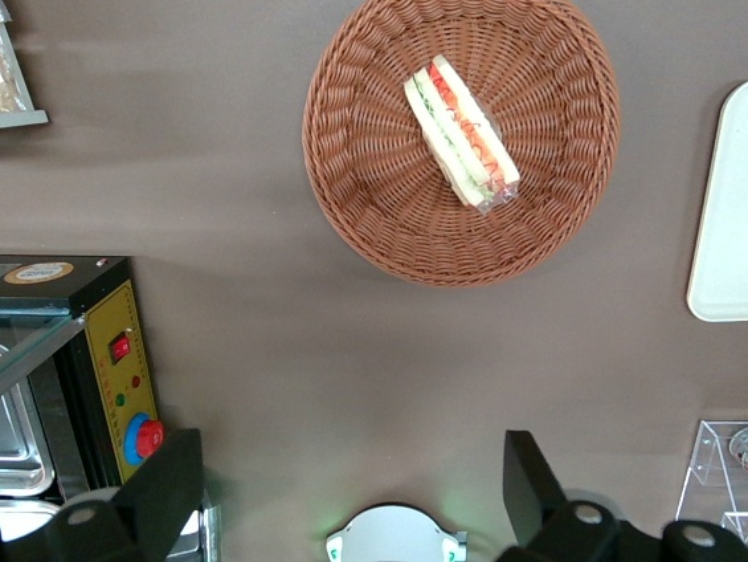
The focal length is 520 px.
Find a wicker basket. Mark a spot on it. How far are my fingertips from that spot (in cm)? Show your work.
Where the fingertips would meet: pixel (357, 438), depth ≈ 16.3 cm
Wicker basket: pixel (526, 51), depth ≈ 48.6 cm
Forward = object depth − fingertip depth = 48.6 − 16.3 = 32.3 cm
Right of the fingertips ≈ 13.6 cm
Down from the fingertips ≈ -26.4 cm
Distance = √(forward² + right² + down²) = √(32.3² + 13.6² + (-26.4)²) = 43.9 cm
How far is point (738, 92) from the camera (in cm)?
50.5
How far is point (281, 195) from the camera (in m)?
0.56
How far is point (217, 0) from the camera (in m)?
0.49
